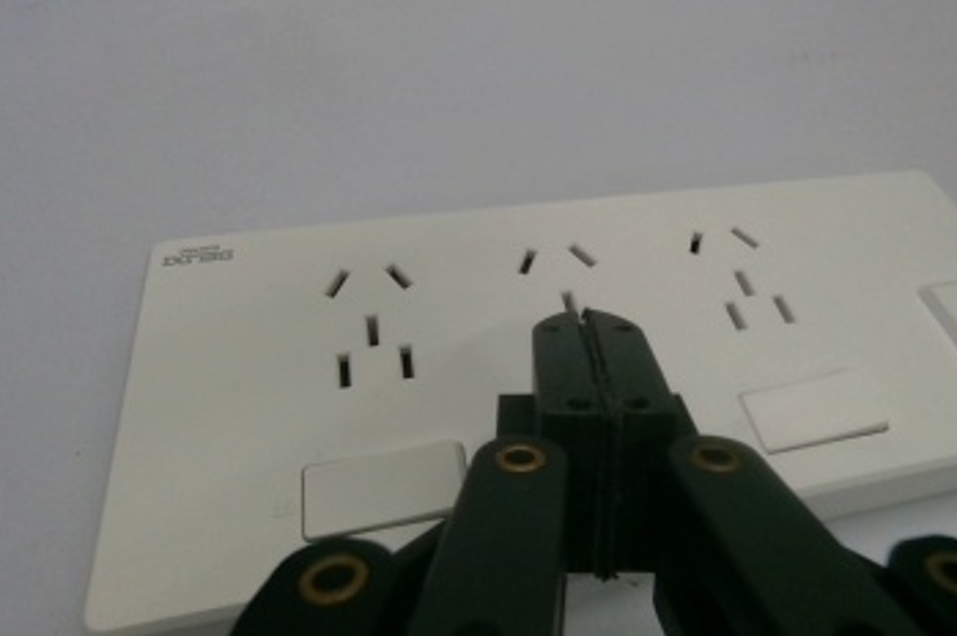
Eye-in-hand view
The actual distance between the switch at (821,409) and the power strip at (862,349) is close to 2cm.
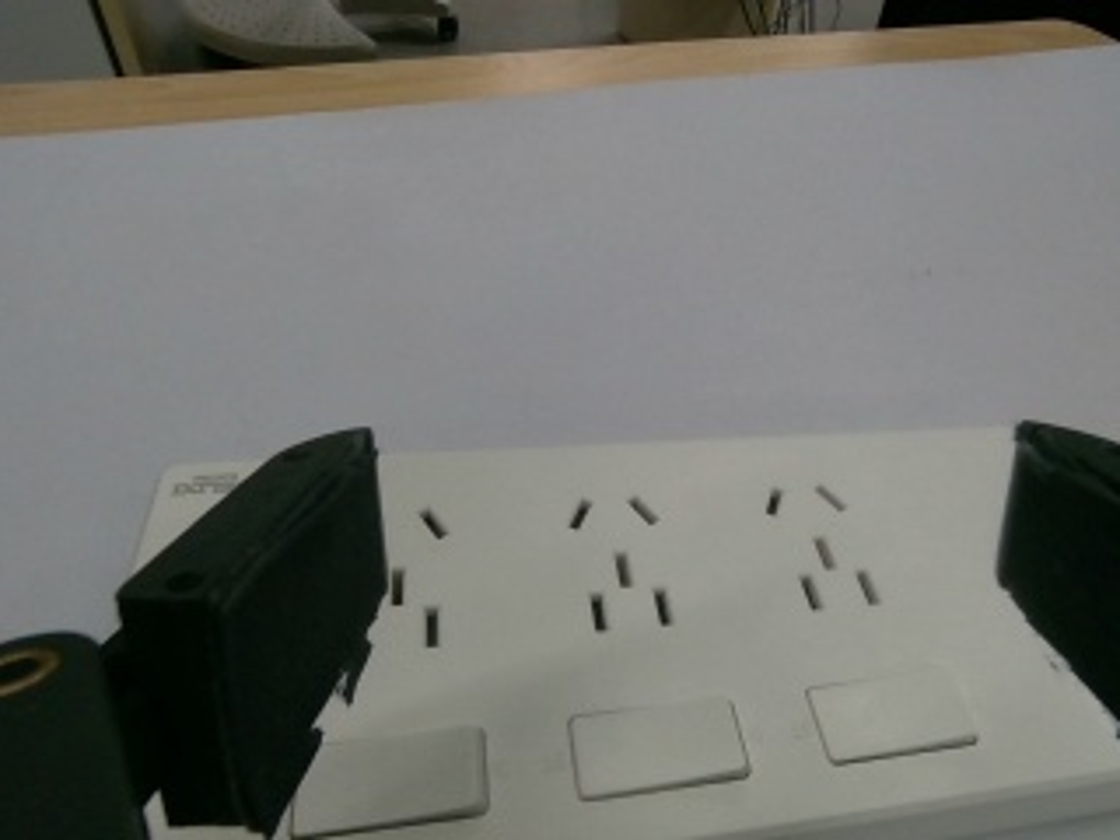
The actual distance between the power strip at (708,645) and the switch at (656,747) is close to 2cm.
